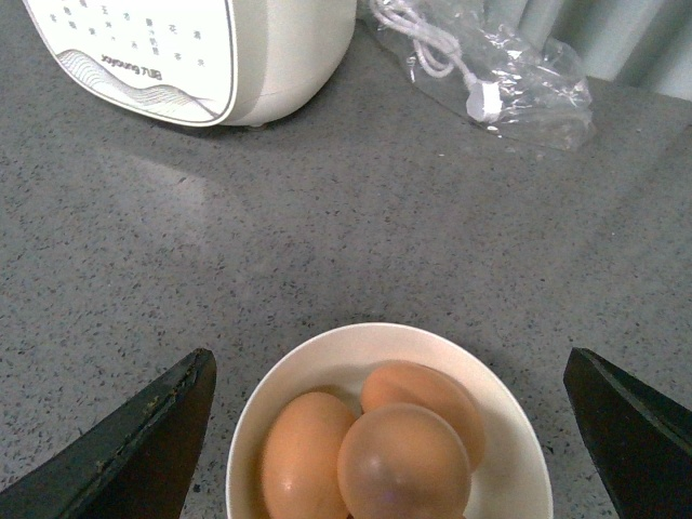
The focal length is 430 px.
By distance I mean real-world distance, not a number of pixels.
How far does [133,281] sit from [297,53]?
0.181 metres

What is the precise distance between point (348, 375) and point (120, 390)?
112mm

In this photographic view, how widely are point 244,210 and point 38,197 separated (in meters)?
0.133

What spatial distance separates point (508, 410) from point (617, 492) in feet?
0.298

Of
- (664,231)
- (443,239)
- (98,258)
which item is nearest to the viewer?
(98,258)

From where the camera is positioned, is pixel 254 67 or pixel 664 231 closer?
pixel 254 67

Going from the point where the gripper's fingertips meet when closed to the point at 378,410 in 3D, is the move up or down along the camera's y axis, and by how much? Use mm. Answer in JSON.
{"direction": "down", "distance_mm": 26}

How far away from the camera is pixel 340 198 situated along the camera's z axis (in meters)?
0.306

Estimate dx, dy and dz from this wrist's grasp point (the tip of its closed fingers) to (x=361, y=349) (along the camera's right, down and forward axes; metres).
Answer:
(-0.001, 0.015, 0.091)

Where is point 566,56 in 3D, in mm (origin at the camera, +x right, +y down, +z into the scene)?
(189, -181, 369)

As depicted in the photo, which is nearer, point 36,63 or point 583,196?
point 583,196

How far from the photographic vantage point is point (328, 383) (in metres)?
0.191

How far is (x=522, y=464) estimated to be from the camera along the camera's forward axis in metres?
0.166

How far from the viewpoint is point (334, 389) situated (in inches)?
7.65

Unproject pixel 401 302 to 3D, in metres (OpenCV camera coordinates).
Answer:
(0.032, 0.022, 0.256)

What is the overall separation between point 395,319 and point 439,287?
39mm

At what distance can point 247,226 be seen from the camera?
0.280 m

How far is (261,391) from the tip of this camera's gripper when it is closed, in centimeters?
8.3

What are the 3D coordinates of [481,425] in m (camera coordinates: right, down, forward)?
(0.056, 0.067, 0.179)

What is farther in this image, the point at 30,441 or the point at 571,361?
the point at 30,441

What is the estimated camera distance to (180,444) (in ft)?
0.283

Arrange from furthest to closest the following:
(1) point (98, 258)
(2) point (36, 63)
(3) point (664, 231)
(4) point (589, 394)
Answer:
(2) point (36, 63)
(3) point (664, 231)
(1) point (98, 258)
(4) point (589, 394)

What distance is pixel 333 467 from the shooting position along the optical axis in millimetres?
157

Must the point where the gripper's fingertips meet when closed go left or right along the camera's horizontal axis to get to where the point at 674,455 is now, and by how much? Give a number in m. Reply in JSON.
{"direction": "right", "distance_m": 0.046}

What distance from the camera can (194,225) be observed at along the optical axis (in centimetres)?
27.6

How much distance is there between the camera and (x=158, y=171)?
0.303m

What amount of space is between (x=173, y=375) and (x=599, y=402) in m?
0.088
